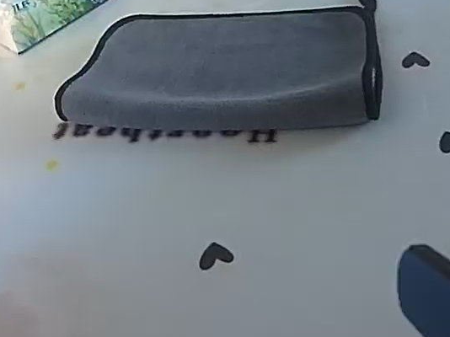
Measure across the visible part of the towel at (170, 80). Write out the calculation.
Physical span ≈ 30.6 cm
Endpoints: (55, 93), (380, 58)
Apparent span = √((380 - 55)² + (93 - 58)²) = 327 px
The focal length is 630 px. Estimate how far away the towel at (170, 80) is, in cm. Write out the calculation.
Distance from the camera = focal length · physical span / apparent span = 630 · 30.6 / 327 = 59.0 cm
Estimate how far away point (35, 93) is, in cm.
66.2
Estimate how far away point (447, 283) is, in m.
0.105
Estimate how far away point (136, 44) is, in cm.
67.1
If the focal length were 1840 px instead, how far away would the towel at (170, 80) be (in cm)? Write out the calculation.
Distance from the camera = focal length · physical span / apparent span = 1840 · 30.6 / 327 = 172.2 cm
